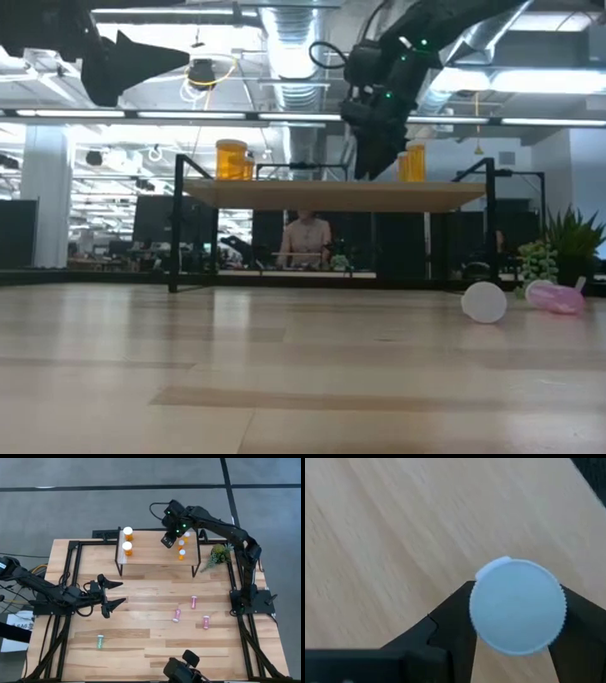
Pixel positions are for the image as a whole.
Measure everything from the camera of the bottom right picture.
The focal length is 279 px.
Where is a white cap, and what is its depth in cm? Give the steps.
Location: (516, 606)
Endpoints: (470, 595), (565, 619)
Span in pixels = √((565 - 470)² + (619 - 595)²) = 98 px
Real span ≈ 2.7 cm
Depth = focal length × real span / span in pixels = 279 × 2.7 / 98 = 7.7 cm
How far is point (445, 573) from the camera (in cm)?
13.9
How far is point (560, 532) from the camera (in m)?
0.137
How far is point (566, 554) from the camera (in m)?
0.136
